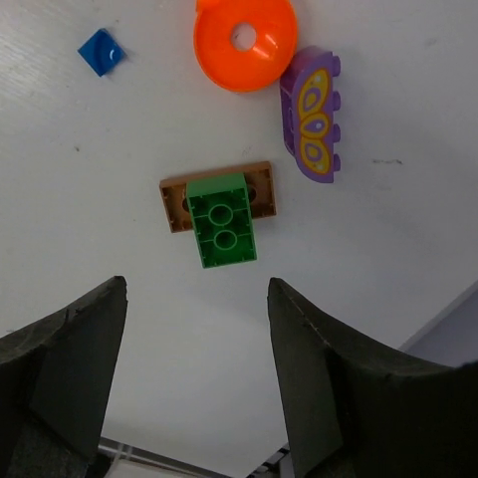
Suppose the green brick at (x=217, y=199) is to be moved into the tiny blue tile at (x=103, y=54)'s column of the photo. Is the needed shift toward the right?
no

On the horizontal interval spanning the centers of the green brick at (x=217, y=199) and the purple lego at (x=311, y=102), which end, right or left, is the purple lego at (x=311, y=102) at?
right

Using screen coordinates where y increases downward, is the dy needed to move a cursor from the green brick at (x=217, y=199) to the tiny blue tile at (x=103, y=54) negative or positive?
negative

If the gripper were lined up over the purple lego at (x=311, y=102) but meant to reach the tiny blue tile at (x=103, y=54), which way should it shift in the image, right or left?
left

